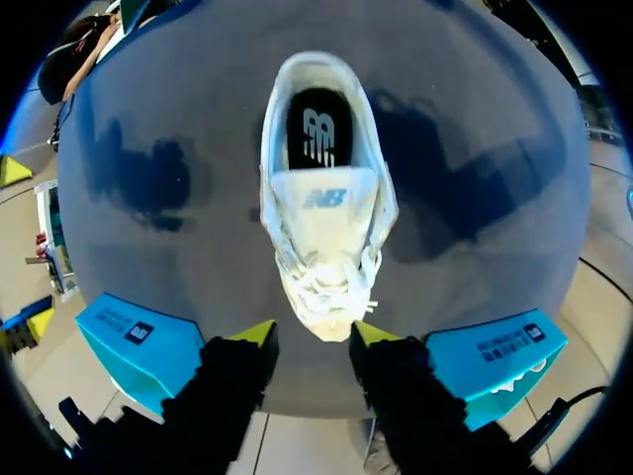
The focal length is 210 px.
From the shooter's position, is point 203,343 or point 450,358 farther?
point 203,343

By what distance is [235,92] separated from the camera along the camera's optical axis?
19.6cm

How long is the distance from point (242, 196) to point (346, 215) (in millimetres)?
156

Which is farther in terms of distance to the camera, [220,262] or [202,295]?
[202,295]

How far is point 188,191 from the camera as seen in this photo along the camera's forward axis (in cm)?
24.1

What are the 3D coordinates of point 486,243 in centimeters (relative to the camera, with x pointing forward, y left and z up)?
(23.4, -25.4, -0.2)

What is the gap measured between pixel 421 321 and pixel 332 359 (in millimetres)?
161

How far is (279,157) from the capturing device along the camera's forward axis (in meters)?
0.153

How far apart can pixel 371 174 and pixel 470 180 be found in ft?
0.630

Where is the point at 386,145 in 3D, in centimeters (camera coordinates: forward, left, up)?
(20.8, -8.1, 10.8)

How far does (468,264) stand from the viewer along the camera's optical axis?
24.6cm

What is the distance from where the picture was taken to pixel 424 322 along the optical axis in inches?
11.09

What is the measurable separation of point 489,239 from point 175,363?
520mm

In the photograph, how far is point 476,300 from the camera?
0.868 ft

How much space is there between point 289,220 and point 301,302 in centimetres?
8.1

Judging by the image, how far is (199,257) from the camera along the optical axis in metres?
0.272

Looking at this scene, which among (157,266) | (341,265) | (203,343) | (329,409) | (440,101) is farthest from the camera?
(329,409)

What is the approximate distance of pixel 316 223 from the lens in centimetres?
13.7

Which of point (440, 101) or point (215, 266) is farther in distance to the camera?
point (215, 266)

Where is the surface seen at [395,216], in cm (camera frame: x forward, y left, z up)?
(12.3, -5.0, 1.6)

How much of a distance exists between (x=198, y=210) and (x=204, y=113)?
13.2cm

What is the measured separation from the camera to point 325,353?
31.3 cm

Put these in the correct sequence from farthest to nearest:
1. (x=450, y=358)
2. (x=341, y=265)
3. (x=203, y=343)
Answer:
(x=203, y=343) > (x=450, y=358) > (x=341, y=265)
